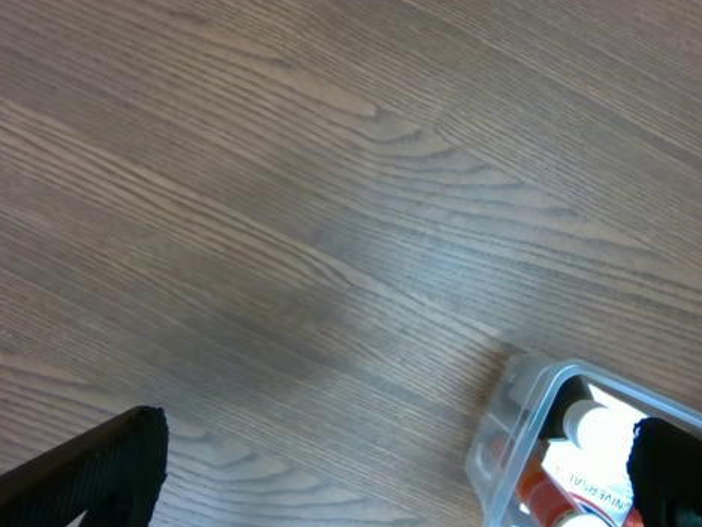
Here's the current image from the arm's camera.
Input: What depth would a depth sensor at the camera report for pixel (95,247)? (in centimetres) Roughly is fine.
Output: 38 centimeters
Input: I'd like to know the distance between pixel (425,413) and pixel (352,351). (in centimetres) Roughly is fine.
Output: 8 centimeters
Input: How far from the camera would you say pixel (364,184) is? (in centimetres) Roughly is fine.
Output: 38 centimeters
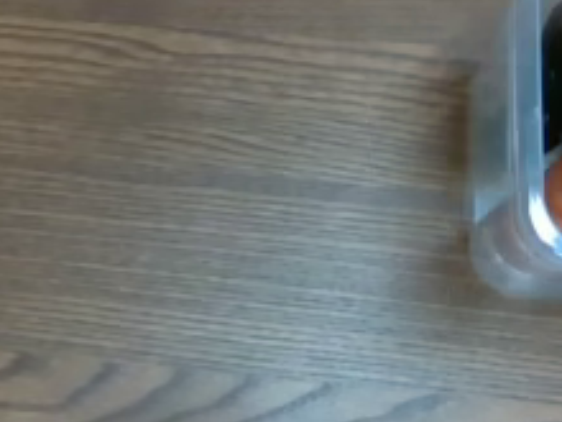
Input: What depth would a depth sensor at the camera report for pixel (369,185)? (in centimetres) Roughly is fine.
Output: 39 centimeters
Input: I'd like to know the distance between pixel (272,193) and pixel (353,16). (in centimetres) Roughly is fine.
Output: 10 centimeters
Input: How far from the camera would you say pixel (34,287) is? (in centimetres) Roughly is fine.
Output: 36 centimeters
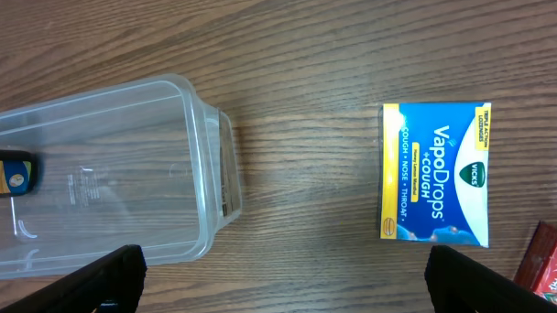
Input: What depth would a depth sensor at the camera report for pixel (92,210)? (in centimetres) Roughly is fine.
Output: 34 centimeters
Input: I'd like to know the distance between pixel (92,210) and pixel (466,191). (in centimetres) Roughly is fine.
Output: 38 centimeters
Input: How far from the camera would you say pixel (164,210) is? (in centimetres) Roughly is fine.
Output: 32 centimeters
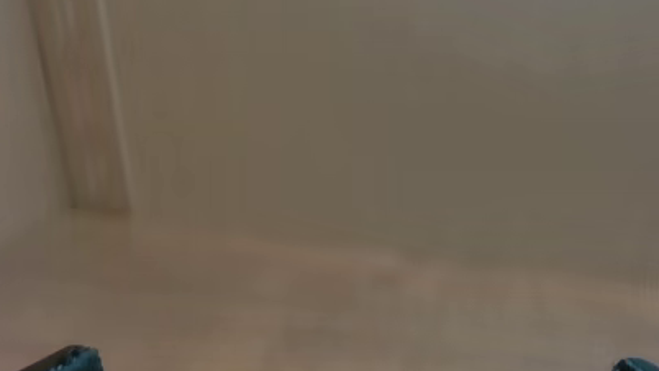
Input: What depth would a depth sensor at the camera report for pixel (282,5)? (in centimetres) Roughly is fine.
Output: 59 centimeters
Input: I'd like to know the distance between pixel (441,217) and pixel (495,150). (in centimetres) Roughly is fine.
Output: 11 centimeters
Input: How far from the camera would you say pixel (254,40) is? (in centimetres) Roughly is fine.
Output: 62 centimeters
